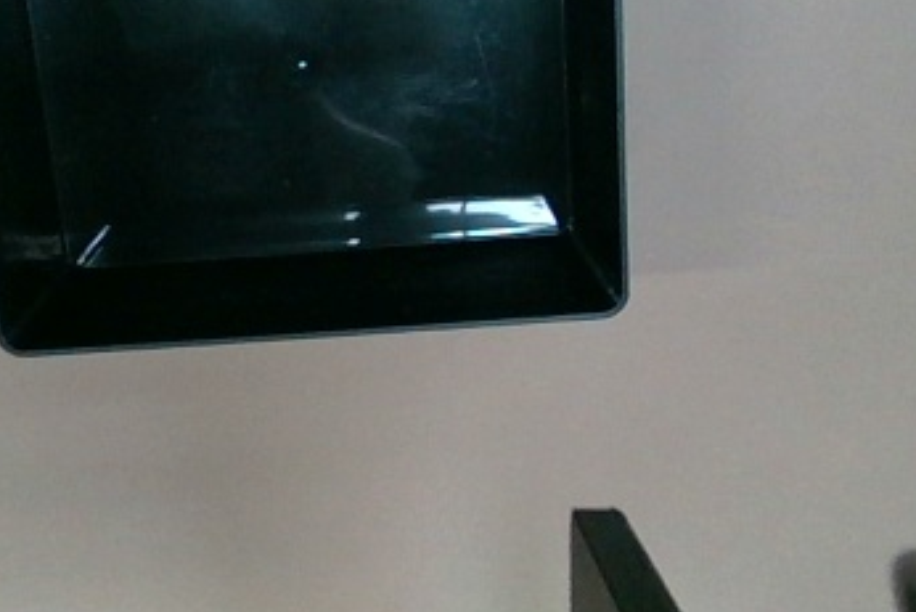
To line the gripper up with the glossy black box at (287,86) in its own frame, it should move 0.5 in to the left and 2.0 in up.
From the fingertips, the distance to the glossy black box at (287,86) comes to 17.1 in.
